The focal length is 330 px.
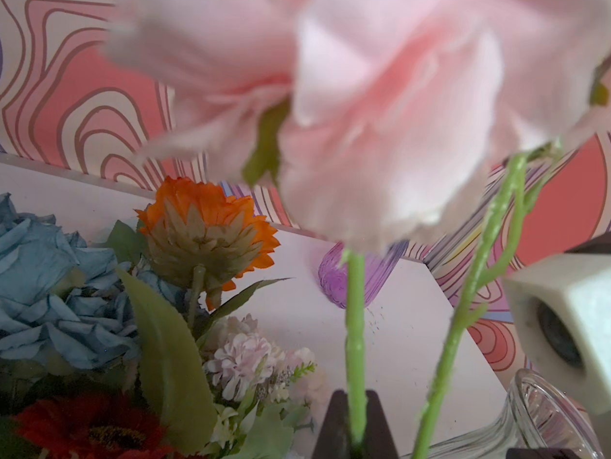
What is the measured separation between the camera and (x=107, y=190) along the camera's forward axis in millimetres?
455

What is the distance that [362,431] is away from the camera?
7.5 cm

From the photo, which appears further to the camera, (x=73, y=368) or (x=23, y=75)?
(x=23, y=75)

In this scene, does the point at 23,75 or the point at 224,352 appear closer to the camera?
the point at 224,352

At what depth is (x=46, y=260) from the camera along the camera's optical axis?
20.3 cm

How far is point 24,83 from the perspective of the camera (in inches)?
15.82

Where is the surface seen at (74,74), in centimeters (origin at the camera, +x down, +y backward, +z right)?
(-16.3, -40.8, -25.5)

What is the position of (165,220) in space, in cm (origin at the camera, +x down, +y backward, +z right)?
(-0.6, -22.0, -8.5)

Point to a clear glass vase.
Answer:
(538,419)

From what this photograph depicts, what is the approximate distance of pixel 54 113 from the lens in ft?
1.401

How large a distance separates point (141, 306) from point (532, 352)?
0.184 metres

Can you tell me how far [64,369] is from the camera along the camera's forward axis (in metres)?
0.196

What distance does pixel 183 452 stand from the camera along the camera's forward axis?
0.572 feet

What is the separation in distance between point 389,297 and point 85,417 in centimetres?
51.6

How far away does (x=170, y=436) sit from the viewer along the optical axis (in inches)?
7.03

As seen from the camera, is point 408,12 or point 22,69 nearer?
point 408,12

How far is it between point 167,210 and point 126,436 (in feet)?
0.385

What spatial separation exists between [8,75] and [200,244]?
0.340 meters

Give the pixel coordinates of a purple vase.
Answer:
(331, 275)
